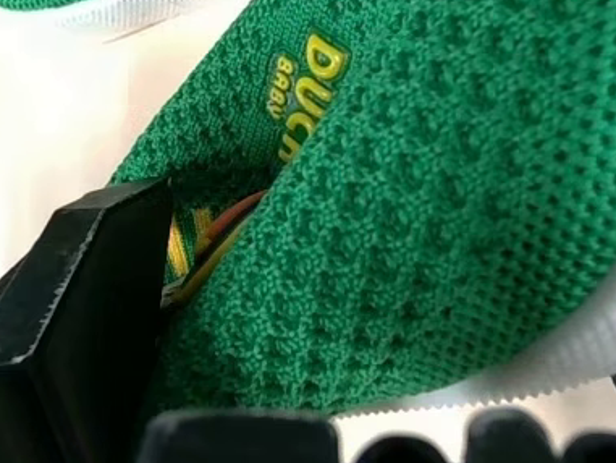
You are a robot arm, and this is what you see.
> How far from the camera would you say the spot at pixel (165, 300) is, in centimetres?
9.0 centimeters
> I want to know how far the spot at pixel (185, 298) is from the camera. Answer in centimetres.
8.5 centimeters
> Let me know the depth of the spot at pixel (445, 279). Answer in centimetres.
6.0 centimeters
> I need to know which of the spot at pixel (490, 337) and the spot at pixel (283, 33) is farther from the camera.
the spot at pixel (283, 33)
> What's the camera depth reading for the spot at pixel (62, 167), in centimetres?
20.2 centimeters
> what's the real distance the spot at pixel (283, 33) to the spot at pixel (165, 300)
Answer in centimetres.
4.1 centimeters
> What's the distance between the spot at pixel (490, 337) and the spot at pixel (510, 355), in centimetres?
0.3 centimeters
